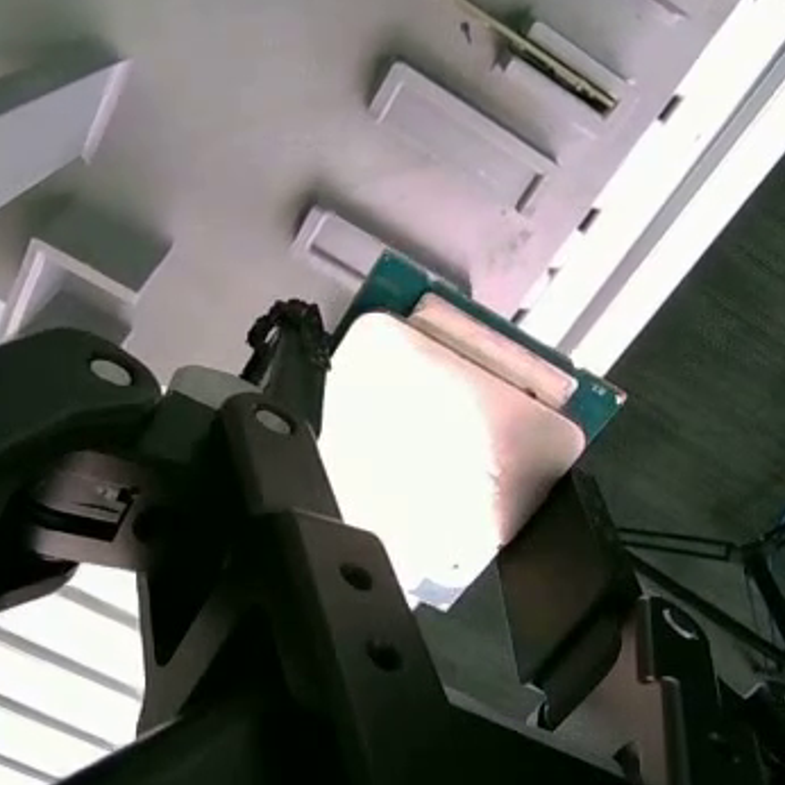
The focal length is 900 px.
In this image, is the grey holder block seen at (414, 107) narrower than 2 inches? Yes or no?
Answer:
yes
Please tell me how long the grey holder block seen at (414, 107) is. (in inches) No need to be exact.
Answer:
2
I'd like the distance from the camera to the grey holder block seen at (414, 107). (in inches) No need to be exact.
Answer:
10
